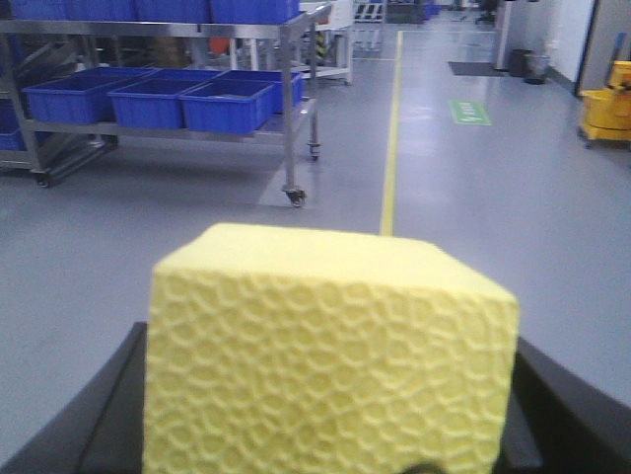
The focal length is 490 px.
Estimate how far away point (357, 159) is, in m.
3.00
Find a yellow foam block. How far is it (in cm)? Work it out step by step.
Pixel: (310, 351)
Endpoints: (148, 348), (513, 355)
Size in the image = sqrt((513 - 148)^2 + (355 - 348)^2) = 365 px
Physical size ≈ 5.7 cm
Depth = focal length * physical size / size in the image = 490 * 5.7 / 365 = 7.7 cm
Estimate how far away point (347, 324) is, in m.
0.07
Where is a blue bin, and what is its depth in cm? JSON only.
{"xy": [222, 106], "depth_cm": 225.4}
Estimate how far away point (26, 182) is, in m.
2.70
